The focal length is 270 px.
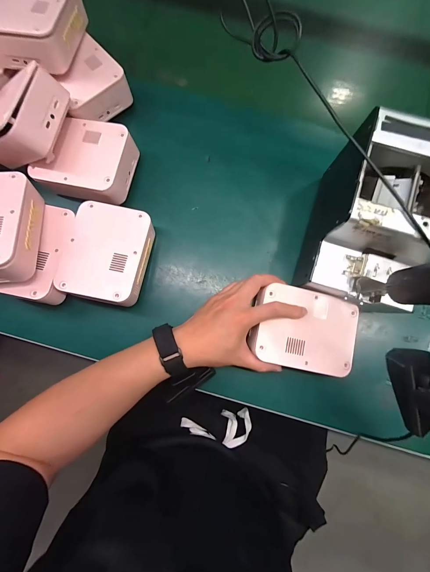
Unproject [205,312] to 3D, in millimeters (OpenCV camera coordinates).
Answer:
(-12, 33, 335)

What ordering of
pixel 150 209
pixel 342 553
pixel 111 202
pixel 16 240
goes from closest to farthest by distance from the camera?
pixel 16 240 < pixel 111 202 < pixel 150 209 < pixel 342 553

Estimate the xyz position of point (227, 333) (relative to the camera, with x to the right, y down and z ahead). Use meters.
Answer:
(0.014, 0.055, 0.313)

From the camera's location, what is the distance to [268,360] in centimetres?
32.2

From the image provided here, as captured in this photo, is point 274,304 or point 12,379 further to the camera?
point 12,379

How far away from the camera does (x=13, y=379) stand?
1.12m

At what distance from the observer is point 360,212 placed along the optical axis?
25.4cm

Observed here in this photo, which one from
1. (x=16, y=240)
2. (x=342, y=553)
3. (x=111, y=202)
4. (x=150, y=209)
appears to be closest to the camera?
(x=16, y=240)

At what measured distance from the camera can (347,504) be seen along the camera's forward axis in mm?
1070

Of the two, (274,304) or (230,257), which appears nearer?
(274,304)

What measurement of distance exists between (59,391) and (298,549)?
4.221 ft

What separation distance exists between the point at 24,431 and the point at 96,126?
380mm

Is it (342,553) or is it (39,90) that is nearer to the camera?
(39,90)

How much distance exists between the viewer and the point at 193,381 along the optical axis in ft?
1.12

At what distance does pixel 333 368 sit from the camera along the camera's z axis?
33.0 cm

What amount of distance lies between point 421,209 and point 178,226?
32.6 centimetres

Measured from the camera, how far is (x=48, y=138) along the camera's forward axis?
326 millimetres

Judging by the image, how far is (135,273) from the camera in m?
0.34

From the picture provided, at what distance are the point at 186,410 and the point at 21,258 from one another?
1.108 ft

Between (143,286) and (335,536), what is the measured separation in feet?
4.33

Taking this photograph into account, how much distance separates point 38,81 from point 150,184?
6.56 inches

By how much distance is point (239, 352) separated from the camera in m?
0.33

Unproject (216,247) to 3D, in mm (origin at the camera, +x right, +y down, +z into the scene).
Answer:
(2, -60, 411)
